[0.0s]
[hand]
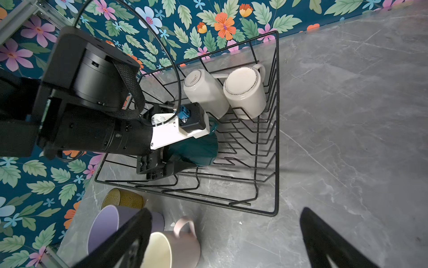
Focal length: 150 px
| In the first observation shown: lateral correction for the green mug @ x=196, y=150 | Left. |
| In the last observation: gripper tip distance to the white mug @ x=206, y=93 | 0.272 meters. |
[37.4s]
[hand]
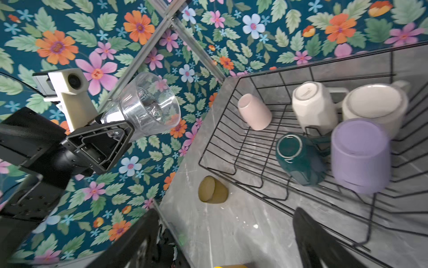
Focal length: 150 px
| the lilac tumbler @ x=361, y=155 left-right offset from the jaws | Right: 0.187 meters. |
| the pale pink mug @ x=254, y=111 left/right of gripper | Right. |
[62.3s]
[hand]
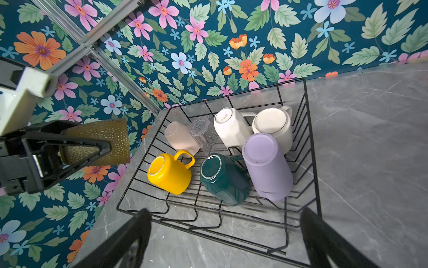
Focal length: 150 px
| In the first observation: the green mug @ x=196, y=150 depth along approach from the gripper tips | 0.170 meters. |
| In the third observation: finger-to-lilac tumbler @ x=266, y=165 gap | 0.156 meters. |
